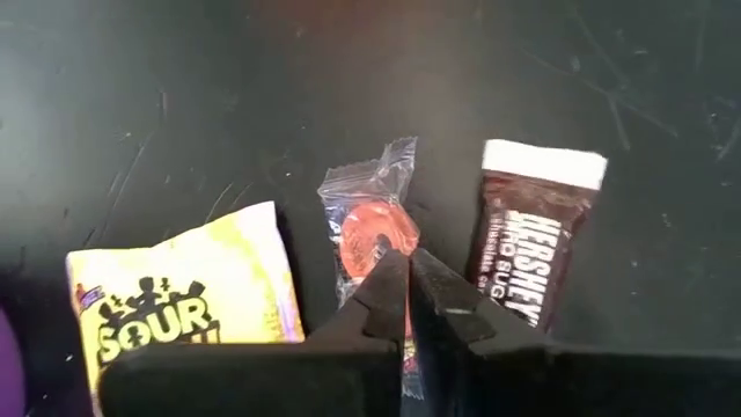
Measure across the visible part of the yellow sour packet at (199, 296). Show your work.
Real size ≈ 6.4 cm
Endpoints: (80, 328), (290, 273)
Size in pixels = √((290 − 80)² + (328 − 273)²) = 217 px
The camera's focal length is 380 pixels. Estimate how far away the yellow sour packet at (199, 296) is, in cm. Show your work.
Distance from the camera = focal length × real size ÷ size in pixels = 380 × 6.4 ÷ 217 = 11.2 cm
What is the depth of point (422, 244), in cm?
12.1
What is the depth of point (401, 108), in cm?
12.8
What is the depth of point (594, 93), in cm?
12.2
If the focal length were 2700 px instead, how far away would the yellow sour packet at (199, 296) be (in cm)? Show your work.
Distance from the camera = focal length × real size ÷ size in pixels = 2700 × 6.4 ÷ 217 = 79.6 cm
